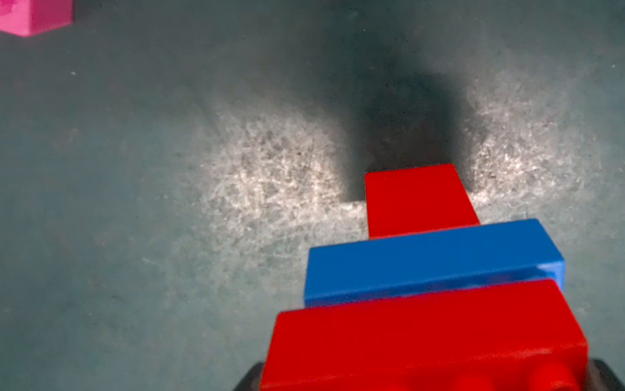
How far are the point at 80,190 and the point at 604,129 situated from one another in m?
0.18

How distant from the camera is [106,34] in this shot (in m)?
0.14

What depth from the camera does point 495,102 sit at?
5.36 inches

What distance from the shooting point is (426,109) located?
140mm

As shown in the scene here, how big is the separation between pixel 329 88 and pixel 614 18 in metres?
0.09

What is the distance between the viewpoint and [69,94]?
0.502 ft

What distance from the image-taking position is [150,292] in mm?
183

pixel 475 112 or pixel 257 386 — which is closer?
pixel 257 386

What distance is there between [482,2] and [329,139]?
63mm

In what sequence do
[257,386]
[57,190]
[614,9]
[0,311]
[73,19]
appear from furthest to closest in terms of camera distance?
[0,311]
[57,190]
[73,19]
[614,9]
[257,386]

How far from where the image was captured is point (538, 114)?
0.14 meters

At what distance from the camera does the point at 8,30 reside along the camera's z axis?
0.13 meters

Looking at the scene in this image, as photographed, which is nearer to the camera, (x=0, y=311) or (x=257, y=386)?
(x=257, y=386)

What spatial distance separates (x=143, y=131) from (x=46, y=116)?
27 millimetres

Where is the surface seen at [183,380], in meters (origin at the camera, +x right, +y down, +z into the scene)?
(-0.046, 0.066, 0.201)

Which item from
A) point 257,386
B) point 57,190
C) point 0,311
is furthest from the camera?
point 0,311

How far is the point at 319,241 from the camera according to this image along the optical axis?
166 millimetres

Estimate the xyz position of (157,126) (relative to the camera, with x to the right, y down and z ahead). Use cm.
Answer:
(-4.6, -2.1, 15.4)

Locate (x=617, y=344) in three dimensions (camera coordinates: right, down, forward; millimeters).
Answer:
(131, 61, 175)

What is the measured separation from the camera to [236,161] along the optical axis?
0.513 ft

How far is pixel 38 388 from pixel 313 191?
131 millimetres
